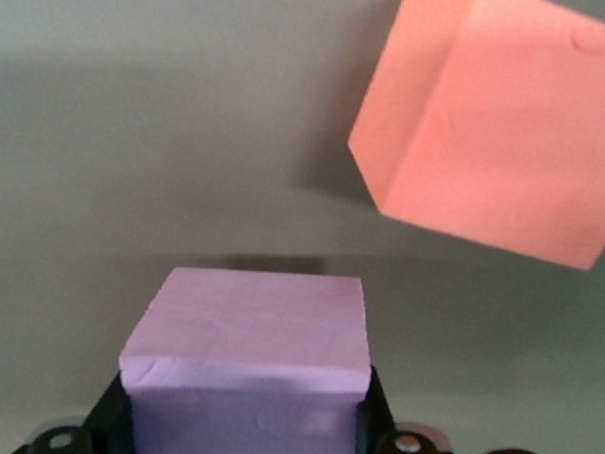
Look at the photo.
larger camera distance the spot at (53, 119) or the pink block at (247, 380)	The spot at (53, 119).
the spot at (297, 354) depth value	0.14 m.
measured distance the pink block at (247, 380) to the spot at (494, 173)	0.08 m.
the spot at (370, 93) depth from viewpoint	0.18 m.
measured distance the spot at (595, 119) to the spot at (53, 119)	0.16 m.
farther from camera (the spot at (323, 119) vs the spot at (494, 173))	The spot at (323, 119).
